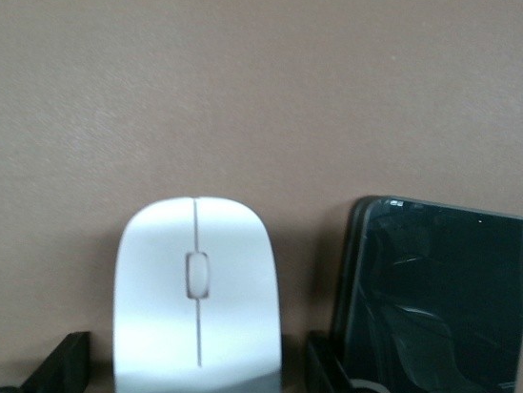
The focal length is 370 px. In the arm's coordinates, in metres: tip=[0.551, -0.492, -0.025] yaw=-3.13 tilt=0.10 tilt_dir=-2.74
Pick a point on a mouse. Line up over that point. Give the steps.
Mouse: at (197, 305)
Where the gripper would land: (197, 344)
Gap right in the image ~ -0.001 m
Gap up in the image ~ 0.029 m
Image right, in the arm's axes = (cos(yaw), sin(yaw)) = (cos(-3.13), sin(-3.13)) = (-1.000, -0.012)
Image up, in the arm's axes = (-sin(yaw), cos(yaw)) = (0.012, -1.000)
Move = gap right * image right + gap up * image up = -0.001 * (-1.000, -0.012) + 0.029 * (0.012, -1.000) = (0.001, -0.029) m
Goal = tip + move = (0.551, -0.492) + (0.001, -0.029) = (0.552, -0.521) m
Distance to move = sqrt(0.001**2 + (-0.029)**2) = 0.029 m
Lined up before the move (within 0.02 m)? 0.029 >= 0.02, so no
